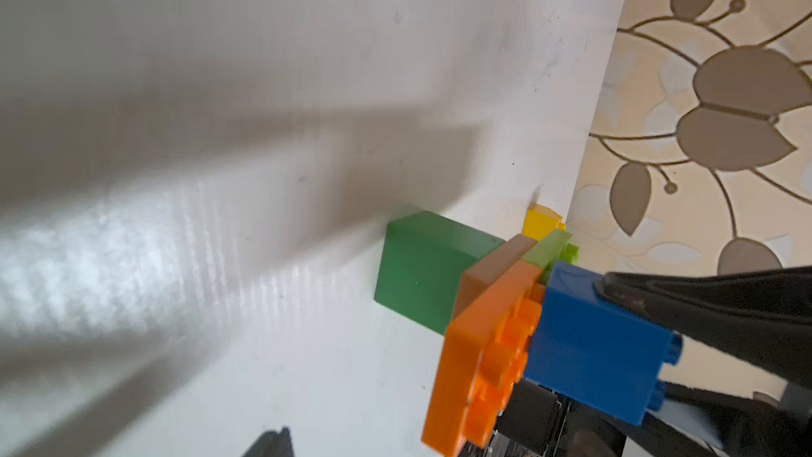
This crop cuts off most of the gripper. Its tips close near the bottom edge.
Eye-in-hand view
The depth at the green brick at (422,276) is six inches.
